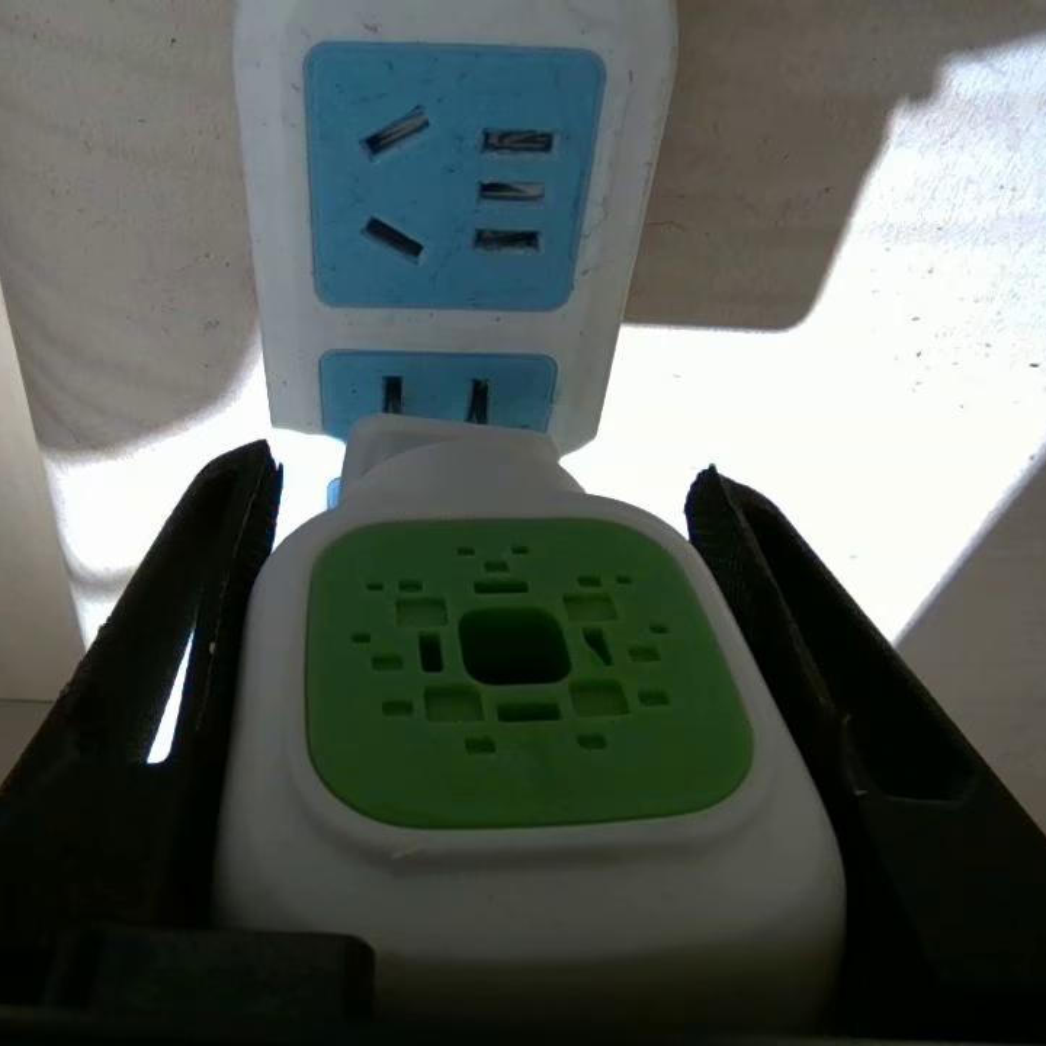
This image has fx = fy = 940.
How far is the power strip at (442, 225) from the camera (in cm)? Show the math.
True size ~ 4.7 cm
Opposite edges: (250, 225), (641, 225)
Size in the image = 641 - 250 = 391 px
Depth = focal length * true size / size in the image = 940 * 4.7 / 391 = 11.3 cm
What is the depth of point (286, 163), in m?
0.106
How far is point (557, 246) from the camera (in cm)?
11.4
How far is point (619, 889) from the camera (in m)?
0.066
